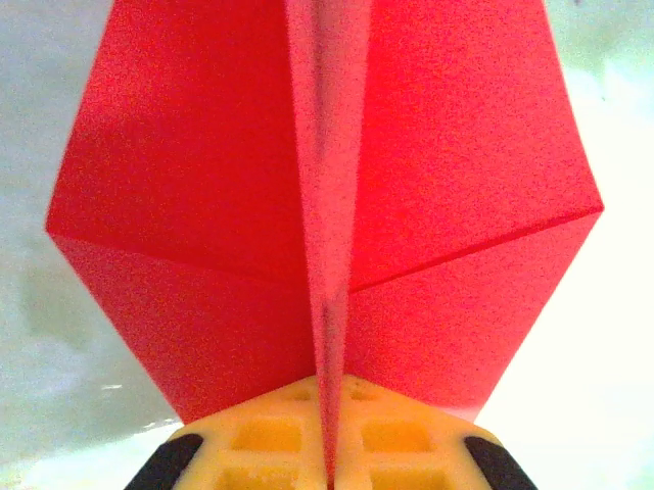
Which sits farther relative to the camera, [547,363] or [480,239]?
[547,363]

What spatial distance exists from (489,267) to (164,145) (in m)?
0.06

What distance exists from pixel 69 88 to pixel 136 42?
2.2 cm

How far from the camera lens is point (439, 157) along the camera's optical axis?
0.231 feet

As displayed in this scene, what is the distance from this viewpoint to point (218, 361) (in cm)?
8.3

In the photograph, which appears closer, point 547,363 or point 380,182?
point 380,182

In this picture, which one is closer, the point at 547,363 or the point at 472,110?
the point at 472,110

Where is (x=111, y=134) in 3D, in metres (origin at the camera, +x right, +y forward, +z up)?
(-0.039, 0.072, 0.020)

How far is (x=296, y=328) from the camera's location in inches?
3.06

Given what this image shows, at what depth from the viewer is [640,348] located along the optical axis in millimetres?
134

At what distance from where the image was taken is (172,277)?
74 millimetres

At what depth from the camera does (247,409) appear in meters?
0.07

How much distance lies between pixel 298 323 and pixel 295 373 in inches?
0.52

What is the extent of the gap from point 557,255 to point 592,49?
72 millimetres

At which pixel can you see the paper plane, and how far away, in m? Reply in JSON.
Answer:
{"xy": [204, 204], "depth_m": 0.072}

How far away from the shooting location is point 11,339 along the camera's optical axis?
0.09 meters

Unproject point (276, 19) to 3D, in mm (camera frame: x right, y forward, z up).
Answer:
(-9, 68, 39)

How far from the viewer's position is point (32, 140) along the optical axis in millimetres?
81
